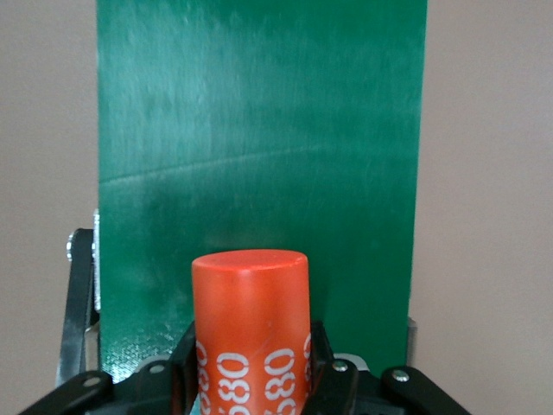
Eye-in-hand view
### What's the camera's distance to point column 200, row 116? Tell me briefly.
It's roughly 5.8 in from the lens.

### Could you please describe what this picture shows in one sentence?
An orange cylinder with white lettering sits between black gripper fingers, in front of a long, shiny green surface with a plain beige background on either side.

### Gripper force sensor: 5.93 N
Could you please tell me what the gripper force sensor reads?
5.93 N

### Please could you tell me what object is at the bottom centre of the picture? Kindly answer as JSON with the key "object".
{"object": "orange cylinder with white lettering"}

### Which has the lower depth value, the orange cylinder seen at column 251, row 332 or point column 123, row 280? Tell me briefly.
the orange cylinder seen at column 251, row 332

